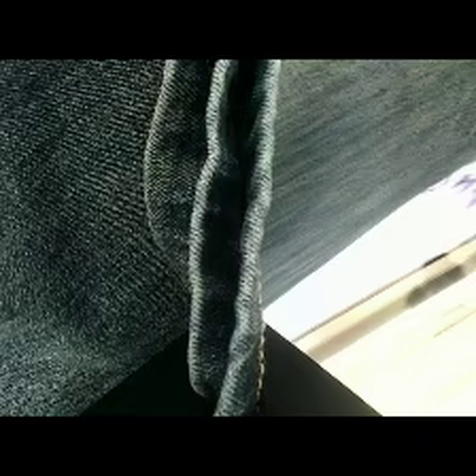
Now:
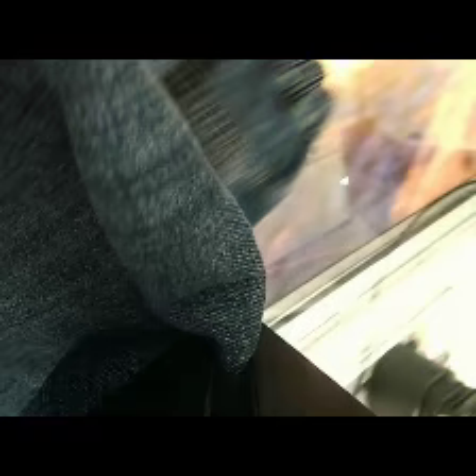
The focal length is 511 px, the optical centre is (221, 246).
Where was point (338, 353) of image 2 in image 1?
out of view
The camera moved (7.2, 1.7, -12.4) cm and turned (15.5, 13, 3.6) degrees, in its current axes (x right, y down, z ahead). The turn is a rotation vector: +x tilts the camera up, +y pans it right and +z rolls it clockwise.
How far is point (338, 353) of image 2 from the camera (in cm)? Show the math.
Match in image 1: out of view, so can't triangulate
Depth ≈ 61.0 cm
